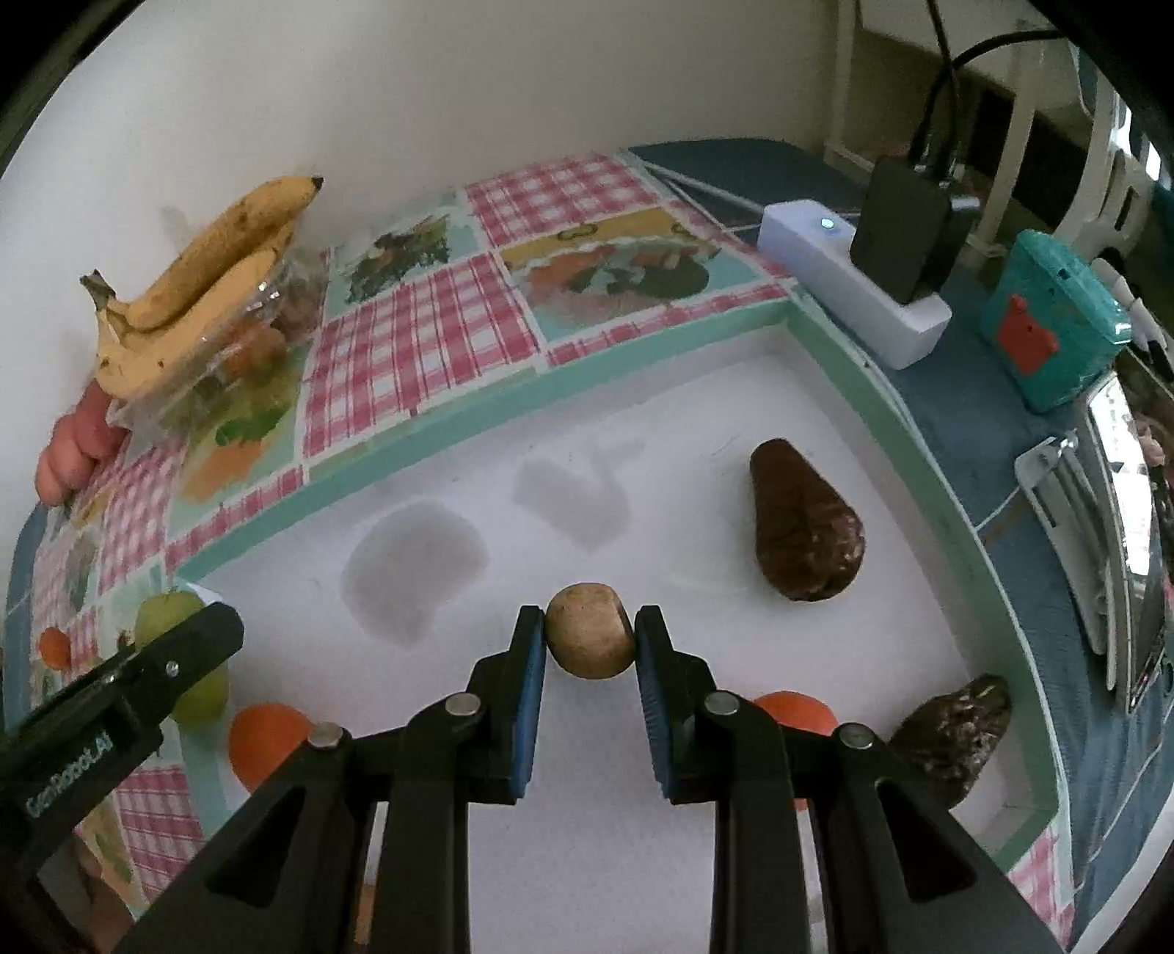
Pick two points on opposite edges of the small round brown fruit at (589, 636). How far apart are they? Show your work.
True span ≈ 2.6 cm
Edge pixels: (583, 583), (595, 680)
Apparent span = sqrt((595 - 583)^2 + (680 - 583)^2) = 98 px
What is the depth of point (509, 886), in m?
0.105
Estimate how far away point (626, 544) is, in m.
0.150
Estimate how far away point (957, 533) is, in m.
0.112
